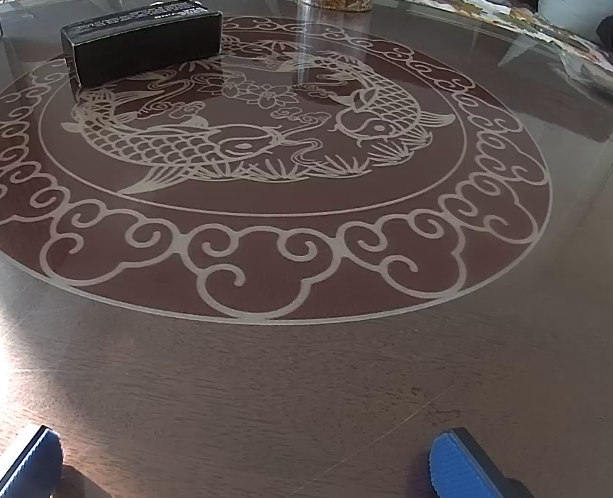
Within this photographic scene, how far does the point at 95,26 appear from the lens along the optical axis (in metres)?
0.244

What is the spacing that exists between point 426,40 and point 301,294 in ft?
1.107

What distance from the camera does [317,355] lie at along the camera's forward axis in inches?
5.14

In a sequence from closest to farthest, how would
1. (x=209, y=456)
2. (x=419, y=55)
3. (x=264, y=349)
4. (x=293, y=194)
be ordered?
1. (x=209, y=456)
2. (x=264, y=349)
3. (x=293, y=194)
4. (x=419, y=55)

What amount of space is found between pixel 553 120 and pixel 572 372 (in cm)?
23.3

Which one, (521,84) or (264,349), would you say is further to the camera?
(521,84)

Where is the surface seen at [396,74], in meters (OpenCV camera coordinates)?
(0.068, -0.126, 0.294)

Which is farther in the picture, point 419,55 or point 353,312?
point 419,55

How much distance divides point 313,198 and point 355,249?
0.032 meters

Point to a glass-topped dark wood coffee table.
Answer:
[307, 371]

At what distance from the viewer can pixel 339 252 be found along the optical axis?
162 millimetres

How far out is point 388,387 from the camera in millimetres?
126

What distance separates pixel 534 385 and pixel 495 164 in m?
0.134

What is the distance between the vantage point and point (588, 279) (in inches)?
6.82

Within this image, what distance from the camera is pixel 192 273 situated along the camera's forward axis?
0.484 ft

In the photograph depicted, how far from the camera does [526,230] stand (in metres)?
0.188

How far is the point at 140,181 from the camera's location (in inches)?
7.09

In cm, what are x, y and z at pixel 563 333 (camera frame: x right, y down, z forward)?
(10.3, 2.9, 14.9)

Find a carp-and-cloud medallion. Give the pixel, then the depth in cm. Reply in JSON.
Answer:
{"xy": [251, 157], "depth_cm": 19.9}
